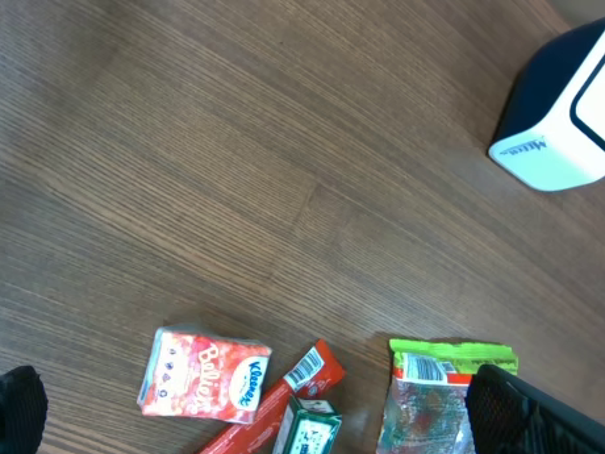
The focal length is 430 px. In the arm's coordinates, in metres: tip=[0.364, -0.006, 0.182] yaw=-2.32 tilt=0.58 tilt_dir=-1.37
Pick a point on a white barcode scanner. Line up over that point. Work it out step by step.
White barcode scanner: at (595, 83)
Going straight down, the gripper lands at: (149, 291)
Gap right in the image ~ 0.321 m
Gap up in the image ~ 0.156 m
Image right, in the arm's axes = (cos(yaw), sin(yaw)) = (cos(-2.32), sin(-2.32)) = (-0.681, -0.732)
Image up, in the arm's axes = (-sin(yaw), cos(yaw)) = (0.732, -0.681)
Move = gap right * image right + gap up * image up = 0.321 * (-0.681, -0.732) + 0.156 * (0.732, -0.681) = (-0.104, -0.341) m
Target = tip + move = (0.364, -0.006) + (-0.104, -0.341) = (0.260, -0.347) m
Length of the move = sqrt((-0.104)**2 + (-0.341)**2) = 0.357 m
Lined up to begin with (within 0.02 m)? 0.357 >= 0.02, so no
